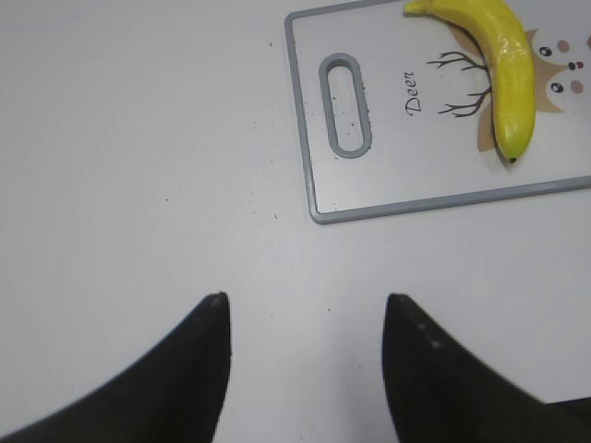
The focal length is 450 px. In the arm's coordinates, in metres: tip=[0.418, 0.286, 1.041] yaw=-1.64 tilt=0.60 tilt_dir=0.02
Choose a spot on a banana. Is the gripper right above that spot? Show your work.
Banana: at (495, 28)
Where the gripper would land: (321, 322)
Error right in the image ≈ 0.158 m
Error up in the image ≈ 0.261 m
Image right, in the arm's axes = (cos(yaw), sin(yaw)) = (cos(-1.64), sin(-1.64)) = (-0.069, -0.998)
Image up, in the arm's axes = (-sin(yaw), cos(yaw)) = (0.998, -0.069)
Move = error right · image right + error up · image up = 0.158 · (-0.069, -0.998) + 0.261 · (0.998, -0.069) = (0.250, -0.176) m
Goal = tip + move = (0.418, 0.286) + (0.250, -0.176) = (0.668, 0.110) m
Length of the move = √(0.250² + (-0.176)²) = 0.306 m
Lined up (within 0.02 m)? 0.306 ≥ 0.02, so no
